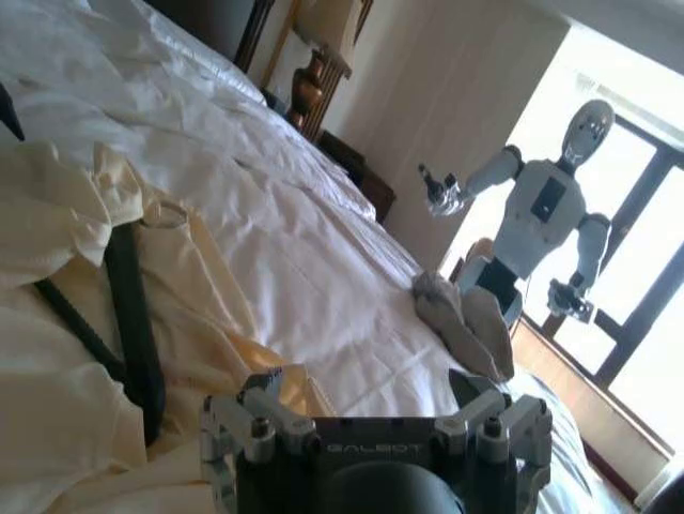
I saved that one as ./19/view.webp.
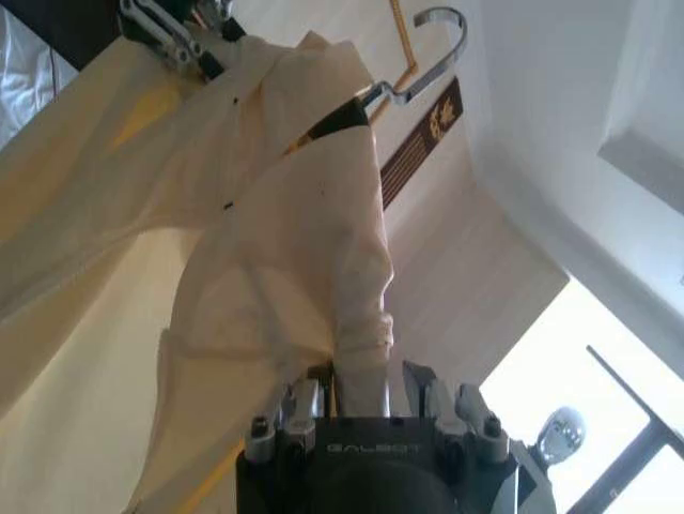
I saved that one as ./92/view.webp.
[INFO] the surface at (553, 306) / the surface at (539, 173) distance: 0.95 meters
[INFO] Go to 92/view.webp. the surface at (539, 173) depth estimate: 2.95 meters
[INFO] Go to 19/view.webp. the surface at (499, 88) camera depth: 3.19 meters
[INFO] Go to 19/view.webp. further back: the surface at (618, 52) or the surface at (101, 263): The surface at (618, 52)
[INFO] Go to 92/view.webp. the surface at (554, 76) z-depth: 2.17 meters
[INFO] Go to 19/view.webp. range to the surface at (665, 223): 3.55 meters
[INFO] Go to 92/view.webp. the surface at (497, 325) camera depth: 3.27 meters
